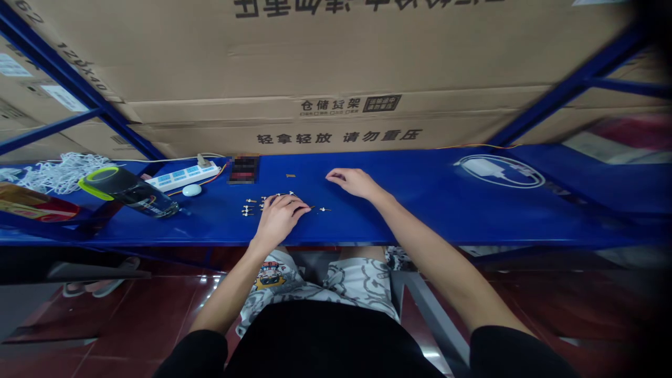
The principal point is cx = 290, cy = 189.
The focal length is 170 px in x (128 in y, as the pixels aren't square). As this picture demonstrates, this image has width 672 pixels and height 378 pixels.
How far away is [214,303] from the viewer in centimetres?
29.9

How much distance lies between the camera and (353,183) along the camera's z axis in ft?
1.239

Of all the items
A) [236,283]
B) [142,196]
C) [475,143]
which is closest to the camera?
[236,283]

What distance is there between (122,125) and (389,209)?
29.42 inches

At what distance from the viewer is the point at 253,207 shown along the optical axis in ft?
1.374

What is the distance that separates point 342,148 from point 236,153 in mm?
366

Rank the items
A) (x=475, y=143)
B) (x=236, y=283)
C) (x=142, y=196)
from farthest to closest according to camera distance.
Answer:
(x=475, y=143)
(x=142, y=196)
(x=236, y=283)

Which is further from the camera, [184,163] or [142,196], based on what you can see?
[184,163]

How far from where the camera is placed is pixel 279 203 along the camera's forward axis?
0.354 m

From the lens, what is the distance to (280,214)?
327mm

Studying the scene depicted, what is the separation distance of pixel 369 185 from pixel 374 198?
0.037 m

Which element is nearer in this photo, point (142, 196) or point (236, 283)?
point (236, 283)

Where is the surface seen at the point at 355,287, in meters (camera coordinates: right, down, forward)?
(0.179, 0.356, 0.457)

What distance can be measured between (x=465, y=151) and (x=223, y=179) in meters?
0.809

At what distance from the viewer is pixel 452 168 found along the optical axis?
610mm

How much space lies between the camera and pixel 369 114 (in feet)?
1.424

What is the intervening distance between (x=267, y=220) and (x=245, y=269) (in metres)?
0.123

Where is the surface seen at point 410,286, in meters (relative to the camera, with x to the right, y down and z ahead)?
(0.302, 0.320, 0.417)

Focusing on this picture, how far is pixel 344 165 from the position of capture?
0.603 metres

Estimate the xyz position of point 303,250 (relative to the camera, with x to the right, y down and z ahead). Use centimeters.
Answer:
(5.2, 31.2, 64.9)

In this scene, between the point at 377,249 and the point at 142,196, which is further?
the point at 377,249

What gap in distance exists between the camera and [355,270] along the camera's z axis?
486 mm

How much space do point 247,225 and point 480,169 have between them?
674mm
